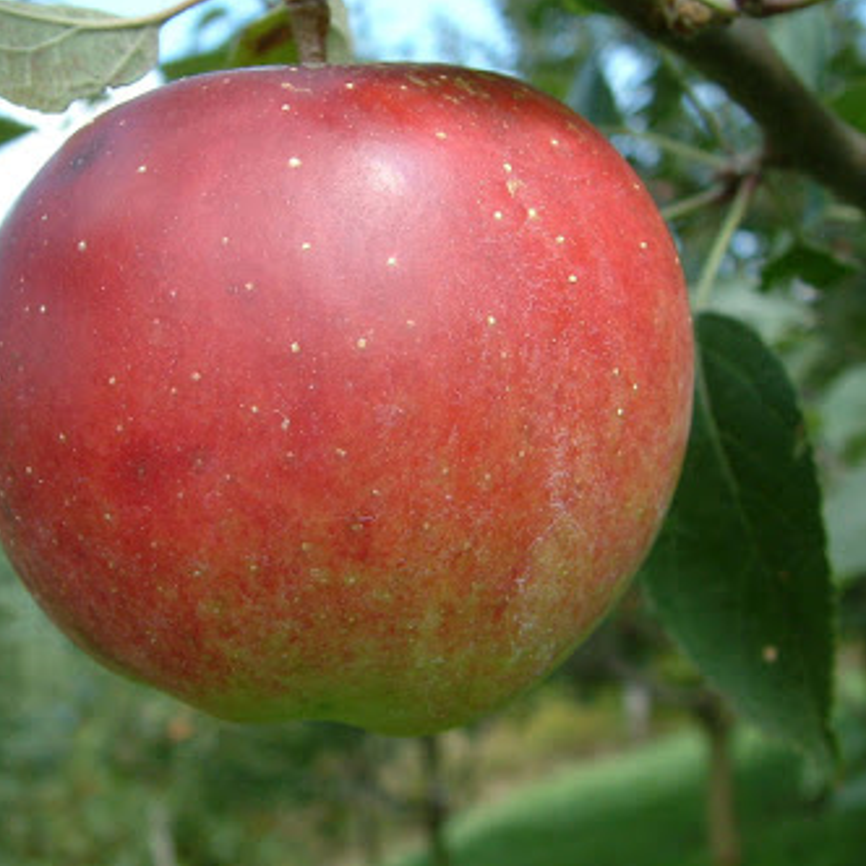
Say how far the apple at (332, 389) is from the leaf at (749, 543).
0.078 m

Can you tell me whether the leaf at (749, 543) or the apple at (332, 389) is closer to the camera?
the apple

